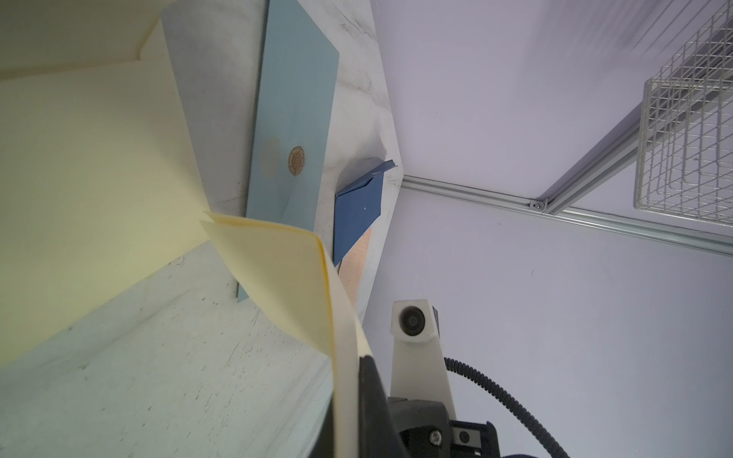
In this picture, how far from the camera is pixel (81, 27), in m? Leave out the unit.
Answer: 0.096
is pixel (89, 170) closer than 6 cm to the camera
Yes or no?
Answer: no
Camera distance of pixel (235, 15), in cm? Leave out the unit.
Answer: 15.2
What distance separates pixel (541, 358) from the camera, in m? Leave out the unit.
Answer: 0.616
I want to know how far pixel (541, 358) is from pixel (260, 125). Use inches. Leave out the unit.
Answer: 29.8
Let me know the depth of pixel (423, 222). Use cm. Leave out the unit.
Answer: 76.2
